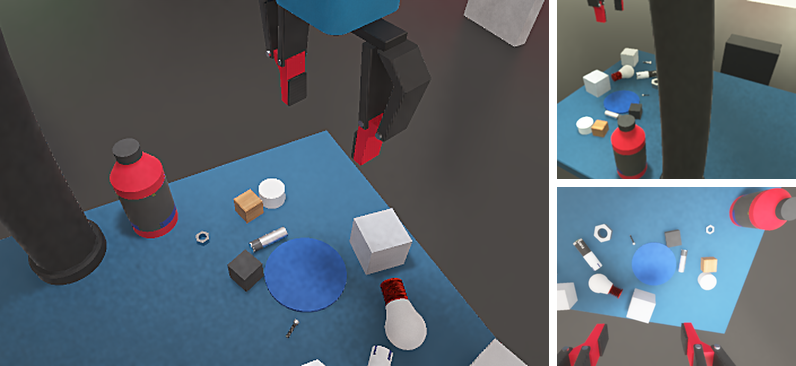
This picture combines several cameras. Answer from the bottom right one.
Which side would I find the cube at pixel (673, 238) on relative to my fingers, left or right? Right
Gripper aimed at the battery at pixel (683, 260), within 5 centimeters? No
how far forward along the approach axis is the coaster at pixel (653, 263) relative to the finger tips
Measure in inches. 9.4 inches
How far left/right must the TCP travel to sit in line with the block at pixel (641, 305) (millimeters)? Left 17 millimeters
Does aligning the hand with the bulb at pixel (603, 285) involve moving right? No
